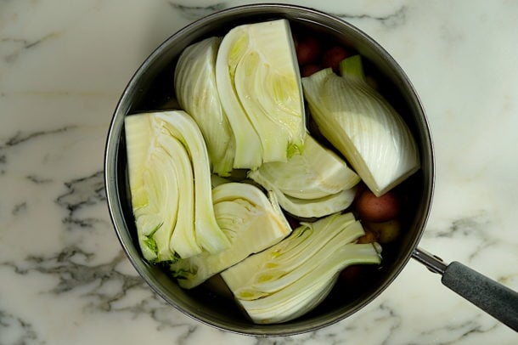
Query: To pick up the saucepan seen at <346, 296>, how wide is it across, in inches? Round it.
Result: Around 8 inches across.
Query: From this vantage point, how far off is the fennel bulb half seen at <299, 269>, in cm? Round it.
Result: Maybe 65 centimeters.
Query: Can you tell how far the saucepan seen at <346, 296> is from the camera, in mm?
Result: 673 millimeters or so.
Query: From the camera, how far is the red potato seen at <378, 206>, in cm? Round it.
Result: Close to 66 centimeters.
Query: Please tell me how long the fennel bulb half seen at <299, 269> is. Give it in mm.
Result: Roughly 91 millimeters.
